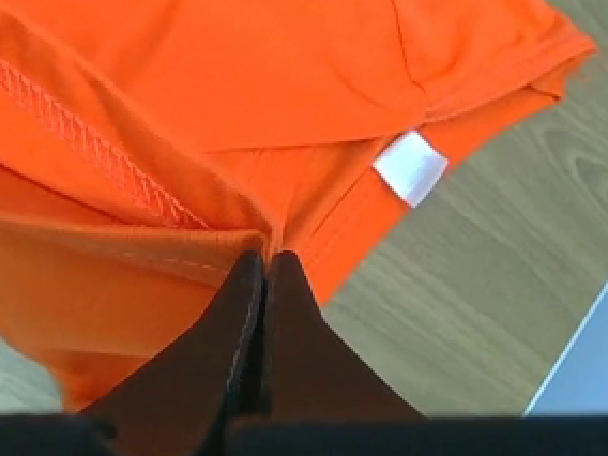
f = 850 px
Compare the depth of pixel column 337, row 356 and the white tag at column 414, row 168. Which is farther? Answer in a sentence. Of pixel column 337, row 356 and the white tag at column 414, row 168, the one sitting further away is the white tag at column 414, row 168.
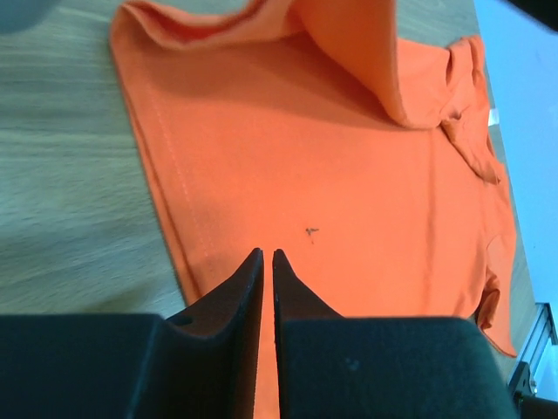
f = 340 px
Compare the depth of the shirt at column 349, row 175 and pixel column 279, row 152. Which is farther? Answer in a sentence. Of the shirt at column 349, row 175 and pixel column 279, row 152, the one sitting further away is the shirt at column 349, row 175.
